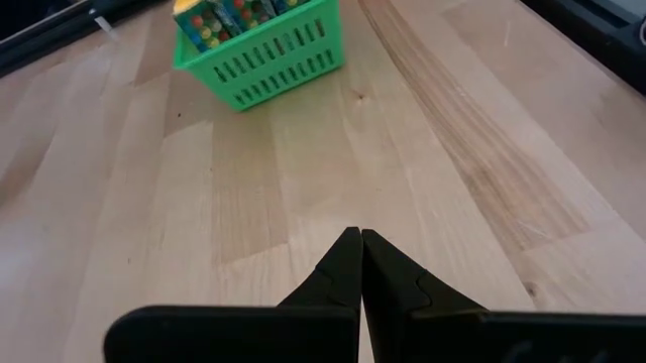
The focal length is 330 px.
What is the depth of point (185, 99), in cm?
28.1
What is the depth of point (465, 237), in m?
0.145
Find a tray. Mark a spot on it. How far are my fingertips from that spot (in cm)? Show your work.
Where the fingertips would meet: pixel (355, 241), depth ~ 11.0 cm
Tray: pixel (264, 58), depth ~ 21.2 cm
Forward = object depth - fingertip depth = 21.2 - 11.0 = 10.2 cm
Right of the fingertips ~ -5.0 cm
Down from the fingertips ~ -10.1 cm
Total distance = sqrt(forward**2 + right**2 + down**2) = sqrt(10.2**2 + (-5.0)**2 + (-10.1)**2) = 15.2 cm
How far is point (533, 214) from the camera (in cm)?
14.1
